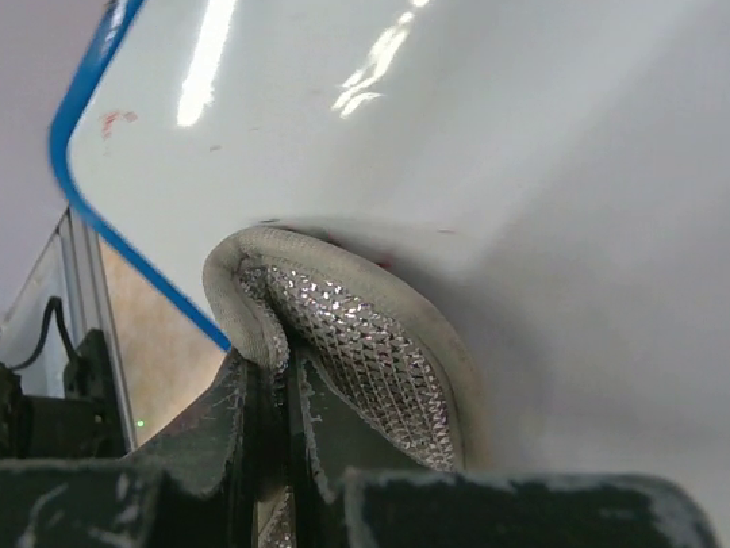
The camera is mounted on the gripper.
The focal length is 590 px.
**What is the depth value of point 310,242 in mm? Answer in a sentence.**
The depth of point 310,242 is 130 millimetres.

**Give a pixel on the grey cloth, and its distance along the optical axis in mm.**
373,347, 130 millimetres

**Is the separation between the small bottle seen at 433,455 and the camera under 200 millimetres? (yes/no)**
This photo doesn't show any small bottle.

